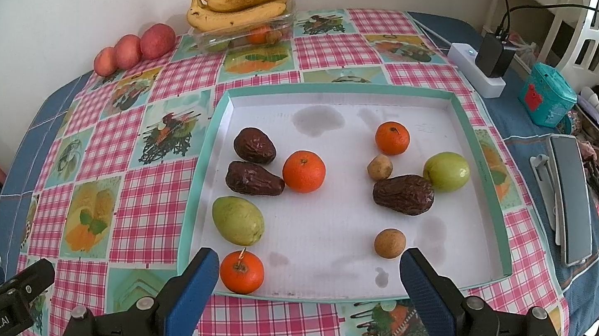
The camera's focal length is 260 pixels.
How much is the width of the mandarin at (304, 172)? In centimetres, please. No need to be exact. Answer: 4
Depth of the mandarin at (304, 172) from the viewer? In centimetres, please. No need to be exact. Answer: 22
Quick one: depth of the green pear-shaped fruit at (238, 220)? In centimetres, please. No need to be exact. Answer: 20
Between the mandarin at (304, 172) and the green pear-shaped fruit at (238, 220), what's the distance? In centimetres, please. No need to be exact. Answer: 7
